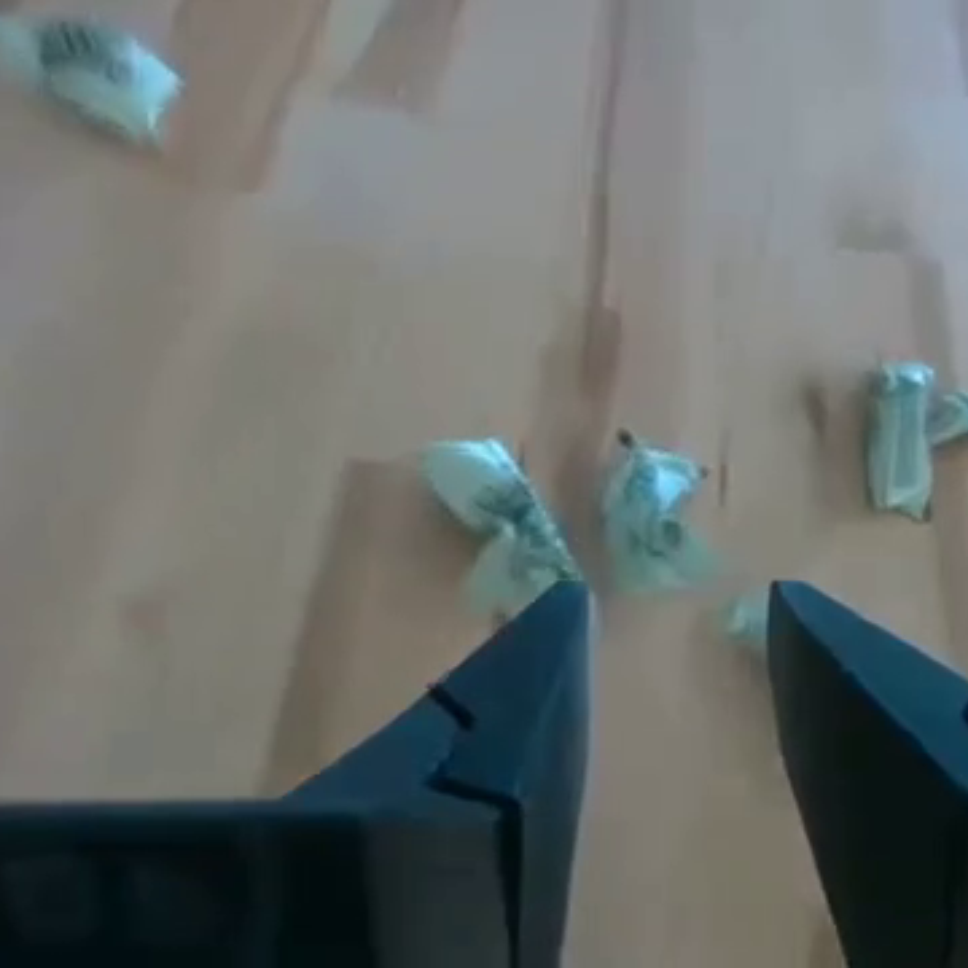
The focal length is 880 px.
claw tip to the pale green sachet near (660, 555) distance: 11cm
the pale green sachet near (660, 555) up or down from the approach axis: down
